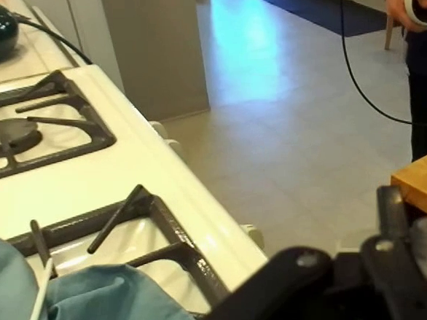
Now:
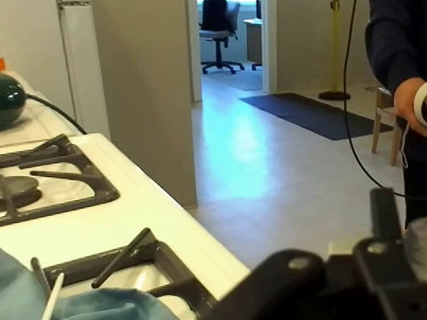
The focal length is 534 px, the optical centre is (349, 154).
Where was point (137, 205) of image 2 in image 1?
[132, 151]
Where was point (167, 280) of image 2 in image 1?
[162, 237]
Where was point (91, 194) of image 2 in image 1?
[88, 140]
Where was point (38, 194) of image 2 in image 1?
[39, 136]
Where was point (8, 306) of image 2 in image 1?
[2, 294]
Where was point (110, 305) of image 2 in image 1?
[100, 281]
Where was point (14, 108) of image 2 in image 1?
[8, 39]
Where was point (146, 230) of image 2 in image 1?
[139, 187]
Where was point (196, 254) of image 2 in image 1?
[189, 208]
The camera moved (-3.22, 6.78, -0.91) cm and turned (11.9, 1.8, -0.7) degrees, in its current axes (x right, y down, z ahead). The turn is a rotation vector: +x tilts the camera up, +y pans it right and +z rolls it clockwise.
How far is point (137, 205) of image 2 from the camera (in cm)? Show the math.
Match in image 1: (132, 151)
Lens distortion: small
Without the rotation = (132, 151) rotated by (-11.9, -1.8, 0.7) degrees = (107, 261)
Shift in y = 261 - 205 = 56 px
Pixels from centre = 261 - 154 = 107 px
Depth = (focal length * move down - pixels from centre * move ahead) / shift = (534 * 6.78 - 107 * (-0.91)) / 56 = (3620.52 - (-97.37)) / 56 = 3717.89 / 56 = 66.4 cm
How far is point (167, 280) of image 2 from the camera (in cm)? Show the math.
Match in image 1: (162, 237)
Lens distortion: small
Without the rotation = (162, 237) rotated by (-11.9, -1.8, 0.7) degrees = (130, 355)
Shift in y = 355 - 280 = 75 px
Pixels from centre = 355 - 154 = 201 px
Depth = (focal length * move down - pixels from centre * move ahead) / shift = (534 * 6.78 - 201 * (-0.91)) / 75 = (3620.52 - (-182.91)) / 75 = 3803.43 / 75 = 50.7 cm
